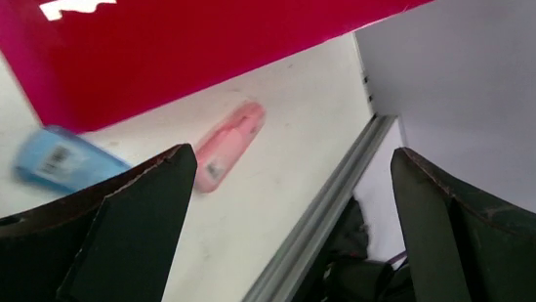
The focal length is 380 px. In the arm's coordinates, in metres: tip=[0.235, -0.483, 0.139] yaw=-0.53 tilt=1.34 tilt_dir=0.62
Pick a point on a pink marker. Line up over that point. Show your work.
Pink marker: at (225, 144)
Where the gripper would land: (119, 164)
Offset right in the image ≈ 0.074 m
Offset up in the image ≈ 0.019 m
Image right, in the arm's axes = (cos(yaw), sin(yaw)) = (cos(-0.53), sin(-0.53)) = (0.863, -0.506)
Image up, in the arm's axes = (-sin(yaw), cos(yaw)) = (0.506, 0.863)
Move = offset right · image right + offset up · image up = 0.074 · (0.863, -0.506) + 0.019 · (0.506, 0.863) = (0.073, -0.021) m
Goal = tip + move = (0.235, -0.483) + (0.073, -0.021) = (0.308, -0.504) m
Distance to move = √(0.073² + (-0.021)²) = 0.076 m
Already lined up (within 0.02 m)? 0.076 ≥ 0.02, so no
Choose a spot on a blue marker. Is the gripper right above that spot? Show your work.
Blue marker: at (55, 158)
Where the gripper would land: (119, 164)
Offset right in the image ≈ -0.030 m
Offset up in the image ≈ 0.001 m
Image right, in the arm's axes = (cos(yaw), sin(yaw)) = (cos(-0.53), sin(-0.53)) = (0.863, -0.506)
Image up, in the arm's axes = (-sin(yaw), cos(yaw)) = (0.506, 0.863)
Move = offset right · image right + offset up · image up = -0.030 · (0.863, -0.506) + 0.001 · (0.506, 0.863) = (-0.025, 0.016) m
Goal = tip + move = (0.235, -0.483) + (-0.025, 0.016) = (0.210, -0.467) m
Distance to move = √((-0.025)² + 0.016²) = 0.030 m
Lined up (within 0.02 m)? 0.030 ≥ 0.02, so no
